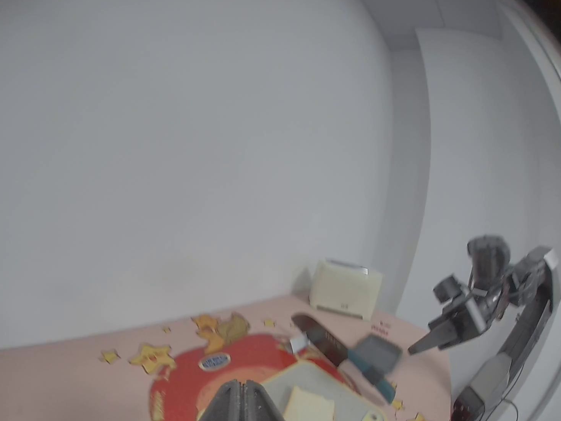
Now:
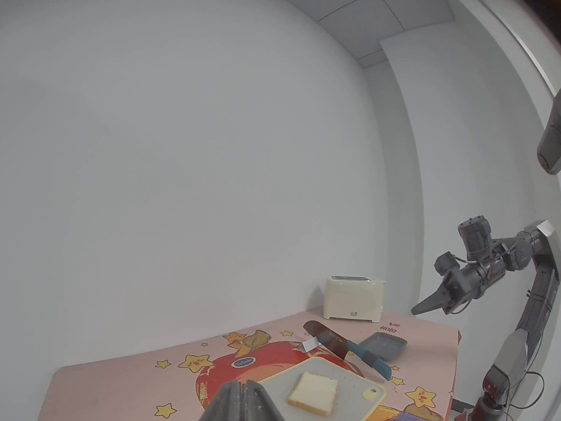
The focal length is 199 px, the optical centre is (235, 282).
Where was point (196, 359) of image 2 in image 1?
[153, 352]
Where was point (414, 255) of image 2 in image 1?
[405, 251]
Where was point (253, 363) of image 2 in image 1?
[227, 363]
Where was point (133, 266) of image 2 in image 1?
[74, 219]
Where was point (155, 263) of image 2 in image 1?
[107, 216]
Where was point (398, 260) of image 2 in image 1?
[386, 252]
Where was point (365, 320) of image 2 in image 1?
[355, 316]
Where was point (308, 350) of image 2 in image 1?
[295, 350]
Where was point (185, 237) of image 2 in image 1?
[153, 184]
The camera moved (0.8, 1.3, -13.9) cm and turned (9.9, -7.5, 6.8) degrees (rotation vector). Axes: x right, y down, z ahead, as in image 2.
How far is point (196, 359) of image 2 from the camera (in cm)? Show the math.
Same point in image 1: (153, 352)
Lens distortion: too large to triangulate
Depth ≈ 47.7 cm
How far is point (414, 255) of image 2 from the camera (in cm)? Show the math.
Same point in image 1: (405, 251)
Lens distortion: too large to triangulate
Depth ≈ 118.0 cm
